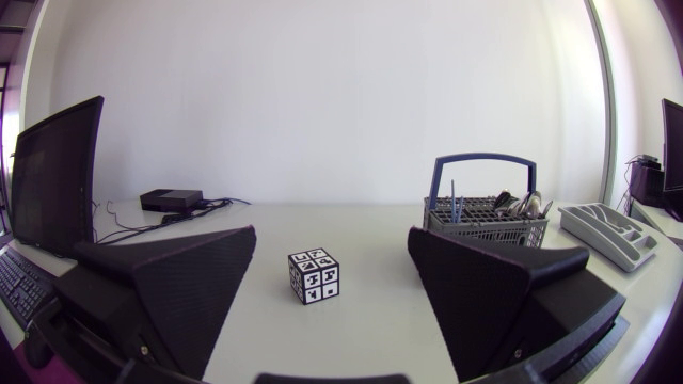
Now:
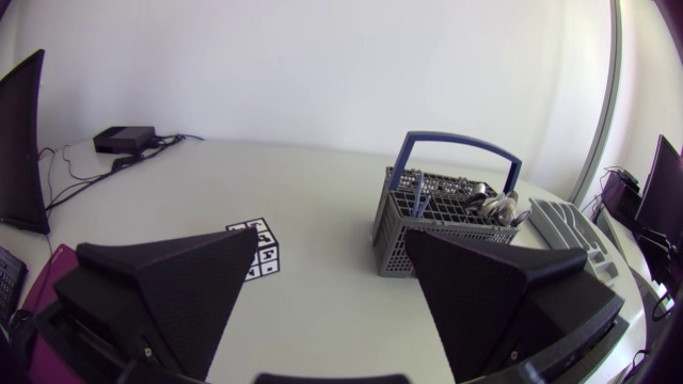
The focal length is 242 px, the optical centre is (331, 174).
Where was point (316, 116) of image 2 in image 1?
[353, 175]
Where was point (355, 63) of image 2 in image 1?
[382, 122]
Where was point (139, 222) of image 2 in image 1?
hidden
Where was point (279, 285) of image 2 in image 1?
[339, 305]
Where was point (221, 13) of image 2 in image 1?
[259, 87]
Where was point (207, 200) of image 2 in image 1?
[262, 246]
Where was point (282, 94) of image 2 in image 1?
[321, 157]
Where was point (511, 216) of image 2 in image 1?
[538, 210]
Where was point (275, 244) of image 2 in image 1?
[336, 265]
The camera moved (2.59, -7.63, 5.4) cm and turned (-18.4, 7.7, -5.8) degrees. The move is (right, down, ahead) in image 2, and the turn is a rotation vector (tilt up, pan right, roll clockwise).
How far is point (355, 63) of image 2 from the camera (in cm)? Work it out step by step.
Same point in image 1: (382, 122)
Lens distortion: too large to triangulate
Depth ~ 63.6 cm
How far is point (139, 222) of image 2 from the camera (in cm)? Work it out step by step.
Same point in image 1: hidden, so can't triangulate
Depth ~ 35.3 cm
